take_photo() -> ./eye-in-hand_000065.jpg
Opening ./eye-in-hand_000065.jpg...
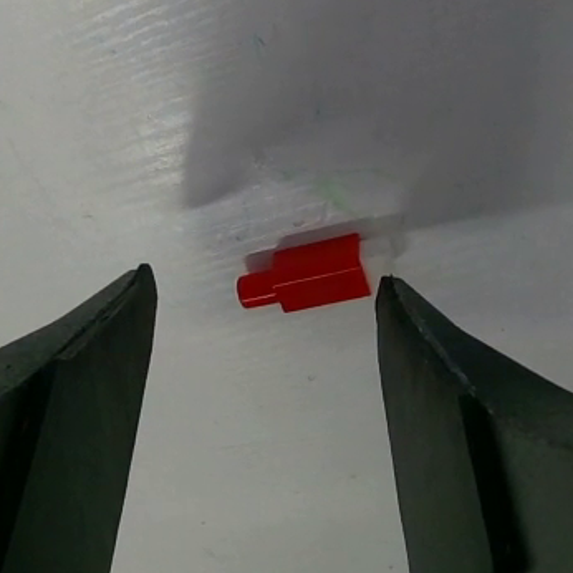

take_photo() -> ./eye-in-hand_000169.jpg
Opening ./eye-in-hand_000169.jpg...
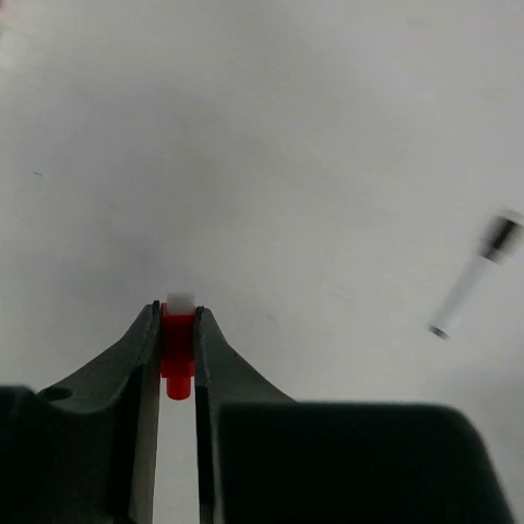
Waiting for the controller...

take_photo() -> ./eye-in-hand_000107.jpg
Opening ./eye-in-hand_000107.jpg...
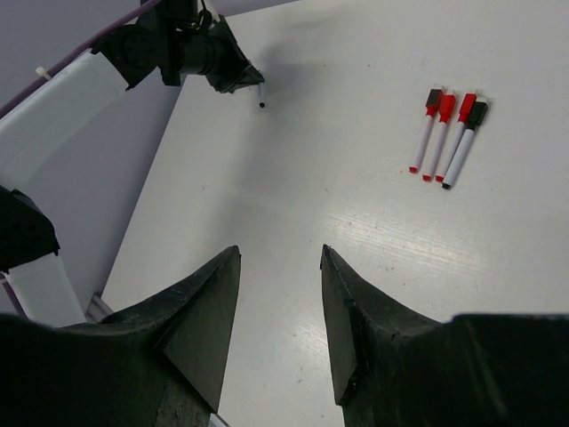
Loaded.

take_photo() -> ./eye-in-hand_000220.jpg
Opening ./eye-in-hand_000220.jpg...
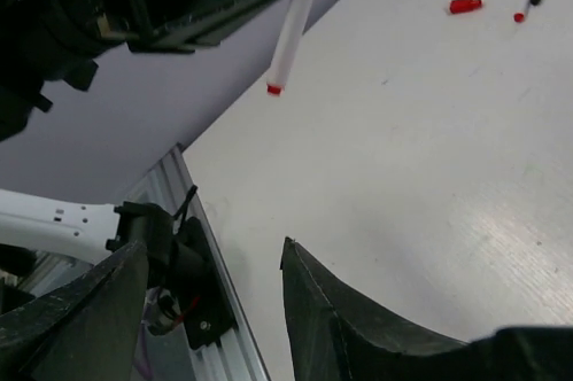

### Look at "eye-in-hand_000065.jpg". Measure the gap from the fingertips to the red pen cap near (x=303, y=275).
17 mm.

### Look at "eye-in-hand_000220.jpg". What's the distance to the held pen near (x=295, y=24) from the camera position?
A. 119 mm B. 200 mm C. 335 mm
B. 200 mm

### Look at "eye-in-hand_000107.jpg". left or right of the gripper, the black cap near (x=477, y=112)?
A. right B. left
A. right

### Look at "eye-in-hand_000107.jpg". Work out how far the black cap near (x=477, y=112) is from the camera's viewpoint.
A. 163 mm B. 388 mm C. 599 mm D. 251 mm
B. 388 mm

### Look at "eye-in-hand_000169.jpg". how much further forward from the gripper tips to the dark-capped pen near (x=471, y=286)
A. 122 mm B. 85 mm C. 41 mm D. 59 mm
A. 122 mm

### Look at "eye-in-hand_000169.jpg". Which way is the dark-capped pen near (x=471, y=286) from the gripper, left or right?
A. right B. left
A. right

